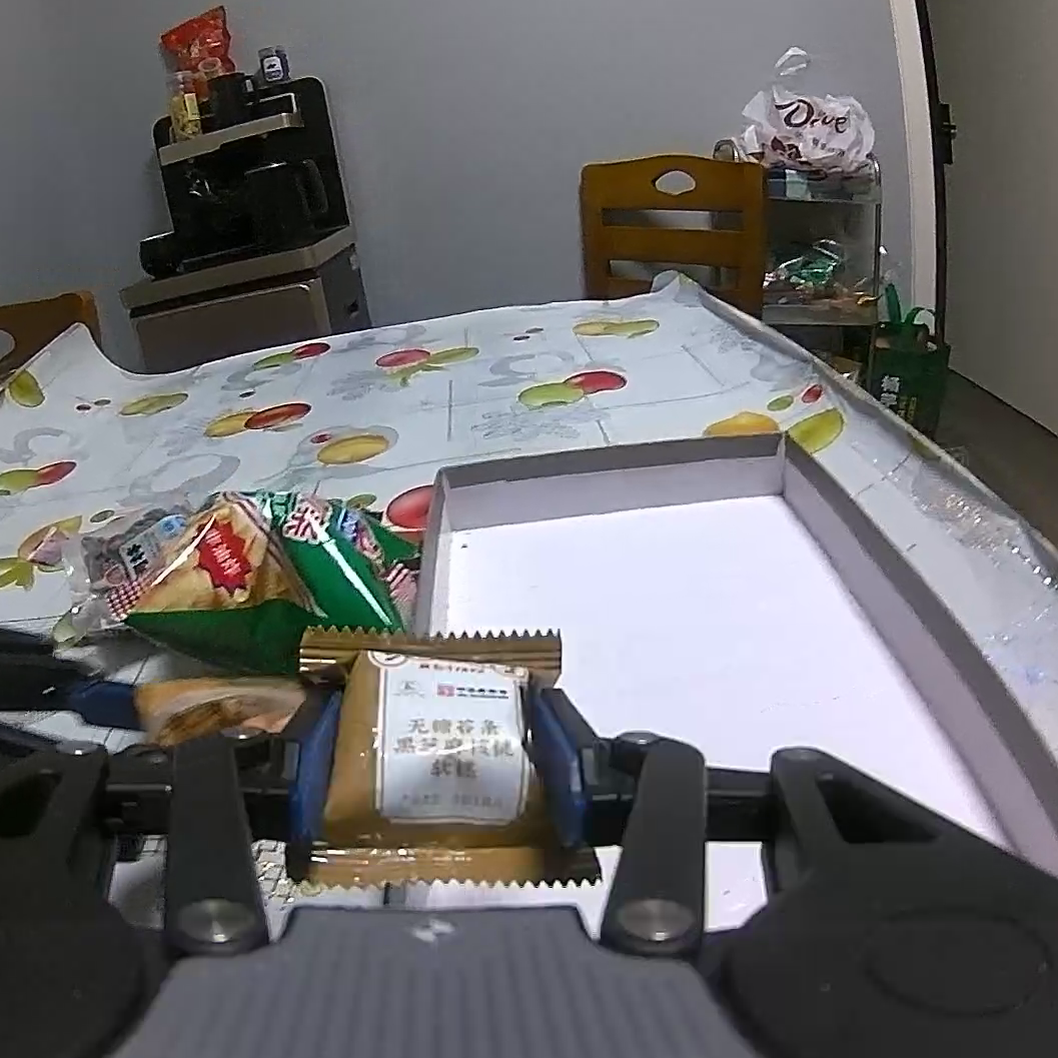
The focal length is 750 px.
Let's figure out how wide the white label @ (x=452, y=762) is. (Unit: millimetres) Just the number.
Answer:
26
